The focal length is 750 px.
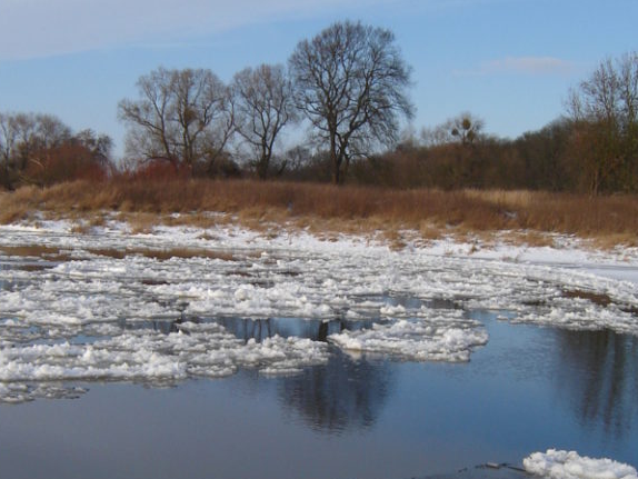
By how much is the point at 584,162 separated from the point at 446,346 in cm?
2789

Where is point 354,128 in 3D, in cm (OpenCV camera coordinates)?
(207, -661, 4461)

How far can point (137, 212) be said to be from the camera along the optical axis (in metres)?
27.8

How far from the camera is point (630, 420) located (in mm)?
6421

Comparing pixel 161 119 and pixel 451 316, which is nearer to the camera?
pixel 451 316

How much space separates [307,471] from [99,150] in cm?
5988

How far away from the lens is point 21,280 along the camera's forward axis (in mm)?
12697

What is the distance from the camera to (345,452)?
5.30 meters

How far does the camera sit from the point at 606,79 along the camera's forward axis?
113 ft

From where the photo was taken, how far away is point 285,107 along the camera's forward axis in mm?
49311

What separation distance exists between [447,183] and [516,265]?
34.9m

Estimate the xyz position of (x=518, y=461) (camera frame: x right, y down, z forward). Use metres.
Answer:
(1.37, 1.53, 5.32)

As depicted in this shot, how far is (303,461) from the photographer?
5.08 metres

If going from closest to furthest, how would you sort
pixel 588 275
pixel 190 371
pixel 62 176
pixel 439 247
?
pixel 190 371
pixel 588 275
pixel 439 247
pixel 62 176

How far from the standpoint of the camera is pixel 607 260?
20.2 m

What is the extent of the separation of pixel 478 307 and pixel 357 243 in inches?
452

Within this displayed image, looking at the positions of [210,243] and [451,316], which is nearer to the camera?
[451,316]

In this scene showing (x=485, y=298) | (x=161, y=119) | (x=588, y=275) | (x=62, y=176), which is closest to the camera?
(x=485, y=298)

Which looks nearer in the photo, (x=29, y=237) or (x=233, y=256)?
(x=233, y=256)

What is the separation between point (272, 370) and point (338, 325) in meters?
2.64

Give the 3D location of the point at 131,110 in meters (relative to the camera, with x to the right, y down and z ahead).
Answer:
(-12.66, -8.71, 50.07)

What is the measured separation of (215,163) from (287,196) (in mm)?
21647

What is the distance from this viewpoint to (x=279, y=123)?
49.6 metres
